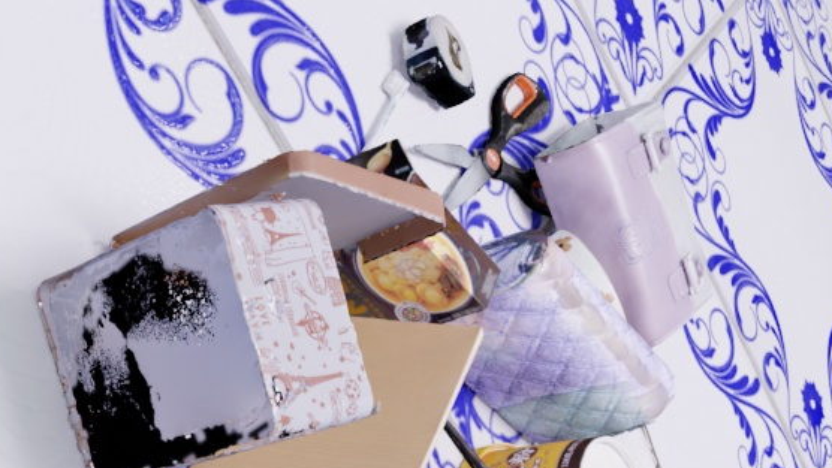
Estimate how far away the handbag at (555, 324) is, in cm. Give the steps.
Endpoints: (558, 232), (558, 441)
True size: about 16.5 cm
Size in pixels = 441 - 232 = 209 px
Focal length: about 1370 px
Distance from the camera = focal length * true size / size in pixels = 1370 * 16.5 / 209 = 108.2 cm
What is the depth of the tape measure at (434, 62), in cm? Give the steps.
Endpoints: (441, 15), (441, 108)
True size: about 7.6 cm
Size in pixels = 108 - 15 = 93 px
Distance from the camera = focal length * true size / size in pixels = 1370 * 7.6 / 93 = 112.0 cm
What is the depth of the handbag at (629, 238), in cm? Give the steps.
Endpoints: (592, 117), (658, 344)
True size: about 21.5 cm
Size in pixels = sqrt((658 - 592)^2 + (344 - 117)^2) = 236 px
Distance from the camera = focal length * true size / size in pixels = 1370 * 21.5 / 236 = 124.8 cm
